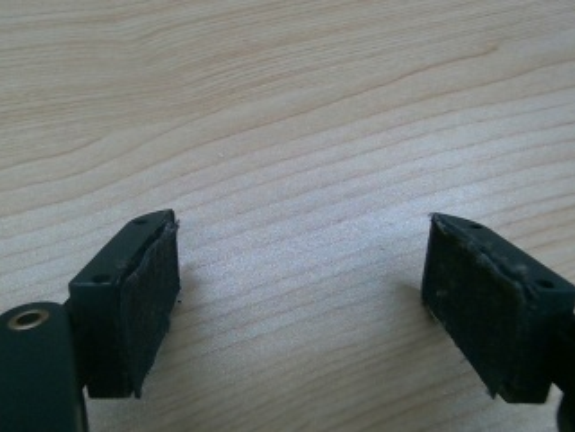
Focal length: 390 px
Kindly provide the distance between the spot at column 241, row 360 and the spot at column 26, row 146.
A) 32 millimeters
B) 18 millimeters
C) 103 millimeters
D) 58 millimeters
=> C
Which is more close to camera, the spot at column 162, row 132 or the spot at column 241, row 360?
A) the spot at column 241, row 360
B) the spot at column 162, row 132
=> A
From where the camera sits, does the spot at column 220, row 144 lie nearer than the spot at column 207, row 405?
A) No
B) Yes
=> A
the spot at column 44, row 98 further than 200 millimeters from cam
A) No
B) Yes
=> A
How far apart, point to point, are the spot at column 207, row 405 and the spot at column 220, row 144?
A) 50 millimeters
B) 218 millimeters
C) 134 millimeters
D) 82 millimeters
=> D
